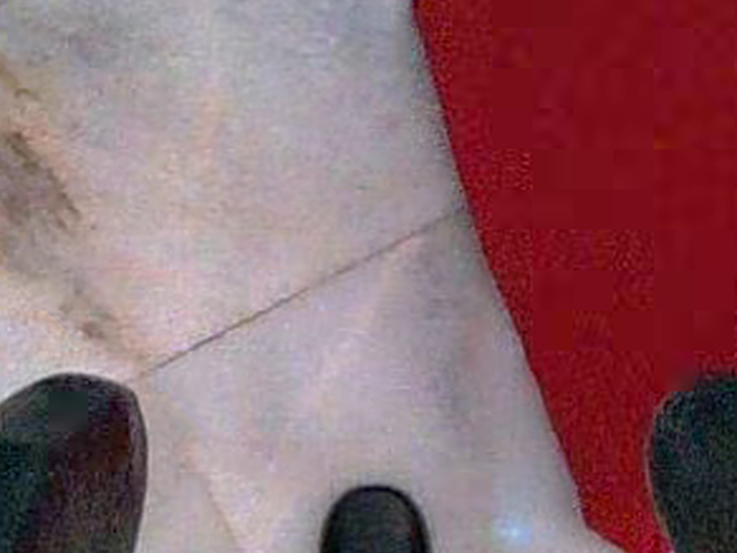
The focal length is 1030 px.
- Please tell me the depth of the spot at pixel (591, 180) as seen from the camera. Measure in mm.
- approximately 547 mm
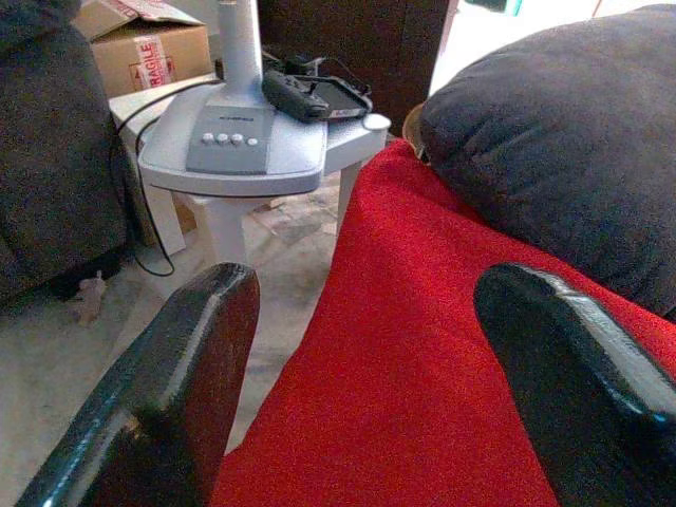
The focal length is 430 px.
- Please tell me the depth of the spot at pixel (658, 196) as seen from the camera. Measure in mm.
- approximately 263 mm
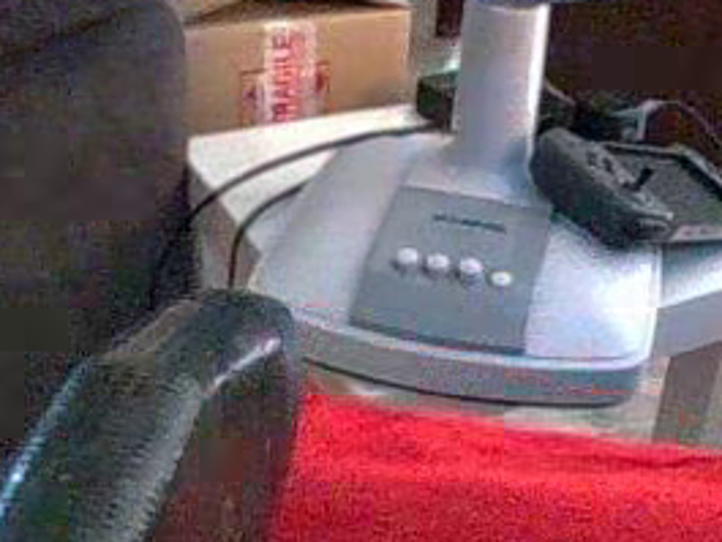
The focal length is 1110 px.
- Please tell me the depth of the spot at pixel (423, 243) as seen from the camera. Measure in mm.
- approximately 663 mm
